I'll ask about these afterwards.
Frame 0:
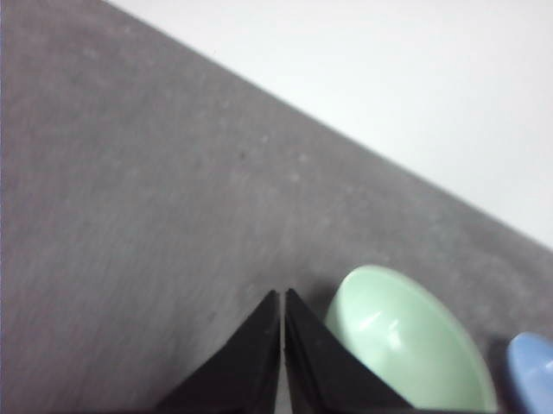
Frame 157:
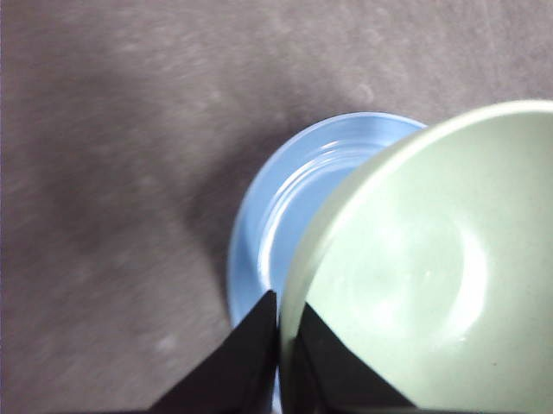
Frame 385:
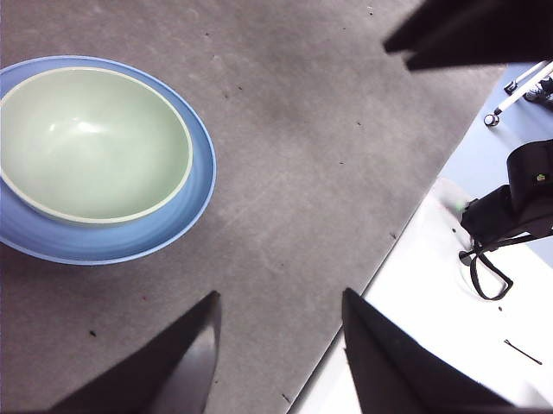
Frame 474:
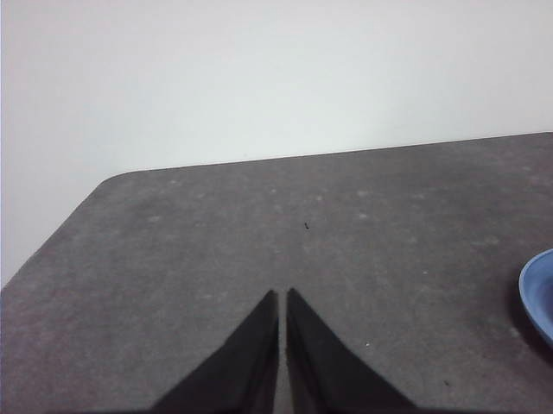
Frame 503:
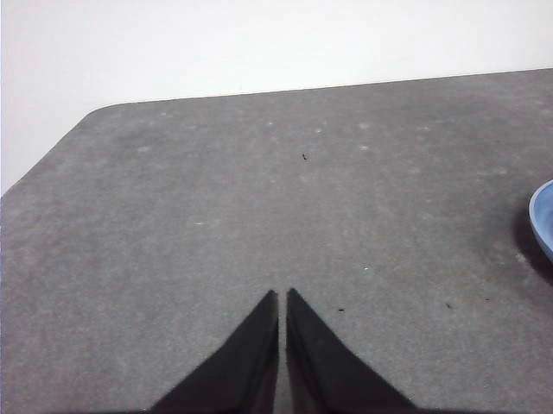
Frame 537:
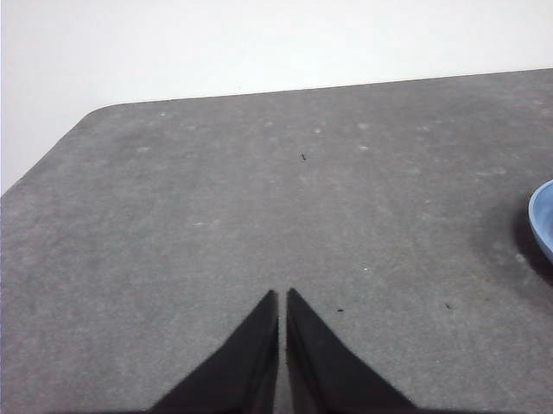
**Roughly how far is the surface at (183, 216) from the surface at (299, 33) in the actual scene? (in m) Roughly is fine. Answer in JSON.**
{"estimate_m": 0.42}

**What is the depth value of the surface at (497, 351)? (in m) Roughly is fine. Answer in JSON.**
{"estimate_m": 0.24}

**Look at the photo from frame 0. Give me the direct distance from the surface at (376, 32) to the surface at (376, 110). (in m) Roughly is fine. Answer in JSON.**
{"estimate_m": 0.14}

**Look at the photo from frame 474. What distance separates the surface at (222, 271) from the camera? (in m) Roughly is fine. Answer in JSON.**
{"estimate_m": 0.42}

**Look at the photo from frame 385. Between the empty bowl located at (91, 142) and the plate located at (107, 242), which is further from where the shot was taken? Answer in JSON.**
{"estimate": "empty bowl"}

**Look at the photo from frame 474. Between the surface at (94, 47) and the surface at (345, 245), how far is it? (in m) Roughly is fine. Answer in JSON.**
{"estimate_m": 0.52}

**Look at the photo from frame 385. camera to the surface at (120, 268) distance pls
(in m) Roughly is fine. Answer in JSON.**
{"estimate_m": 0.32}

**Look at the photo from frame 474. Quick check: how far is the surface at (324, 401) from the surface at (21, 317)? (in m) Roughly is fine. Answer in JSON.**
{"estimate_m": 0.41}

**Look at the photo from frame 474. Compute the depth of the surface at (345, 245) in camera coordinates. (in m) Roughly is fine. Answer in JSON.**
{"estimate_m": 0.45}

